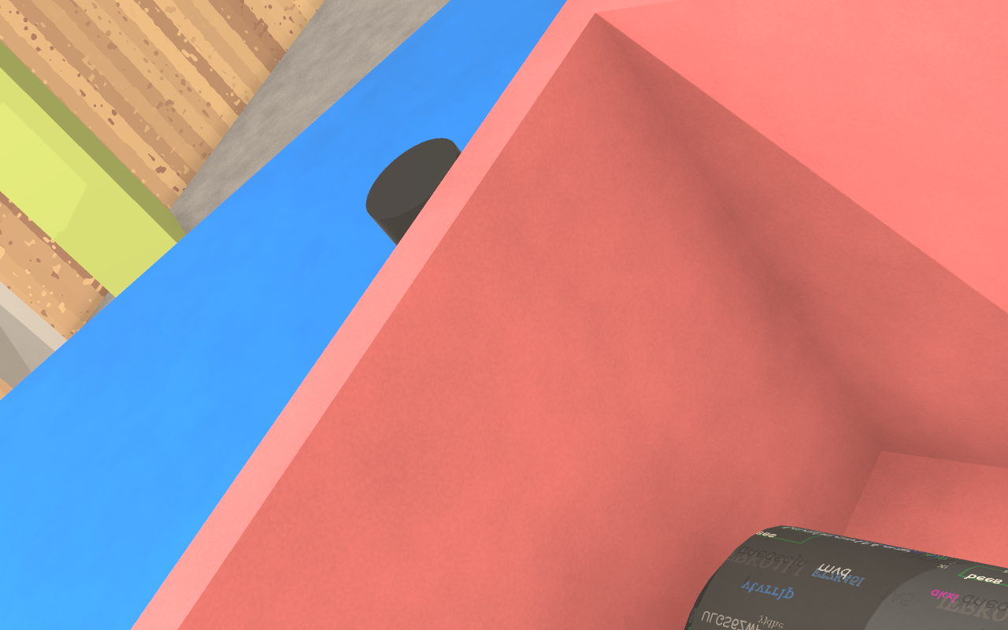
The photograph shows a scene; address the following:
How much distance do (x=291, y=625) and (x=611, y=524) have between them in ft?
0.291

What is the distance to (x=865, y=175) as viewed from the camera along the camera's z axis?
29.5 centimetres

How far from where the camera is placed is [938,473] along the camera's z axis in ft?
1.228

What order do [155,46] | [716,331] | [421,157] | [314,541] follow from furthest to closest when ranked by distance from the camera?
1. [155,46]
2. [421,157]
3. [716,331]
4. [314,541]

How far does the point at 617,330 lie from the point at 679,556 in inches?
2.41

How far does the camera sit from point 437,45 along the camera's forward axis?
2.469 ft

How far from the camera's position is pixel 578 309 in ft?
0.979

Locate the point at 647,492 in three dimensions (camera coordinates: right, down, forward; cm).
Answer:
(3.4, 4.2, 31.8)

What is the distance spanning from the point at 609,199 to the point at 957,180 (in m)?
0.074

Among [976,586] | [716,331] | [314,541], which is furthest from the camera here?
[716,331]

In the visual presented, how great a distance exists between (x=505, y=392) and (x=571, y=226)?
40 millimetres

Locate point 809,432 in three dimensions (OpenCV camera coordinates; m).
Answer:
(0.083, 0.032, 0.364)

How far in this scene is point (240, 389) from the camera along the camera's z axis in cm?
62.3

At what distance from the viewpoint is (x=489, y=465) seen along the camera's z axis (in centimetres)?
28.2

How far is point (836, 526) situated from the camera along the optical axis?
376 mm

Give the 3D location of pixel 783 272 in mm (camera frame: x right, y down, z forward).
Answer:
(71, -11, 342)

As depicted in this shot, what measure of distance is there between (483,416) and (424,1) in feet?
9.819

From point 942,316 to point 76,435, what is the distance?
19.19 inches

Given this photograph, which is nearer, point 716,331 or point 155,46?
point 716,331

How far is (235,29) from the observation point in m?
3.339

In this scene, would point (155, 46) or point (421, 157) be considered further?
point (155, 46)

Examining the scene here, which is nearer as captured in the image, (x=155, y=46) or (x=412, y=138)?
(x=412, y=138)

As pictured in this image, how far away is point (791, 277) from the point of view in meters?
0.342
